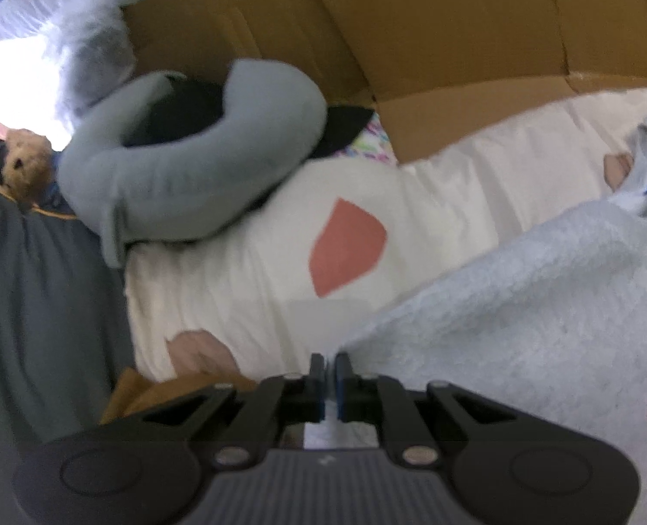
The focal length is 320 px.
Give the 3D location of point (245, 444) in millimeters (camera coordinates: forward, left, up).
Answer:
(61, 18, -40)

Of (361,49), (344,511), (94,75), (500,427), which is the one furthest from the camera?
(361,49)

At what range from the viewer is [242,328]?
0.869 feet

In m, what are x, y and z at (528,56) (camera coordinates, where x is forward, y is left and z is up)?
(0.311, -0.282, 0.297)

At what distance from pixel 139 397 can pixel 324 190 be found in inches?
10.06

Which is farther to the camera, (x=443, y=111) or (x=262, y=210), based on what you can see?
(x=443, y=111)

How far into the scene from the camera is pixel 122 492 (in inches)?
1.55

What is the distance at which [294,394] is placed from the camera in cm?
9.9

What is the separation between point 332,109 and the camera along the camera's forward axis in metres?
0.380

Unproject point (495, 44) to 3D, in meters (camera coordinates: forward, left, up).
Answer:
(0.317, -0.232, 0.305)

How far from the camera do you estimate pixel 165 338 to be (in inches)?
11.26

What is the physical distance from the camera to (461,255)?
0.761ft

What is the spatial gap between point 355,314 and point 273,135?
17.9 centimetres

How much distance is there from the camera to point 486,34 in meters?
0.308

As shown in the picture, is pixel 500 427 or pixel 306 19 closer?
pixel 500 427

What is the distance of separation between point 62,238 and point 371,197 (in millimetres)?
316

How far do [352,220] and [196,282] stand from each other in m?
0.160

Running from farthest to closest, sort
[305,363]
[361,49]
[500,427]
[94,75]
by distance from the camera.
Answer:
[361,49] → [94,75] → [305,363] → [500,427]

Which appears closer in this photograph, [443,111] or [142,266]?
[142,266]

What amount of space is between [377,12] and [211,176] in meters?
0.306

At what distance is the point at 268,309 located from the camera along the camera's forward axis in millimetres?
260

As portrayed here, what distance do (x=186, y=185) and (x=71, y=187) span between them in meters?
0.155

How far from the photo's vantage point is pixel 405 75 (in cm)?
39.9
